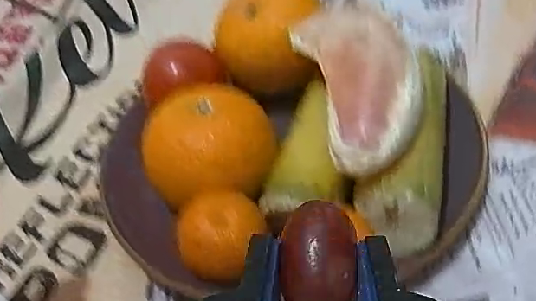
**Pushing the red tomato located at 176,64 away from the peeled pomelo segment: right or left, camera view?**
Left

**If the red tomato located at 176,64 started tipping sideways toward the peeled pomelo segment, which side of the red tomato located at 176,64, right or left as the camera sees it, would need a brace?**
Right

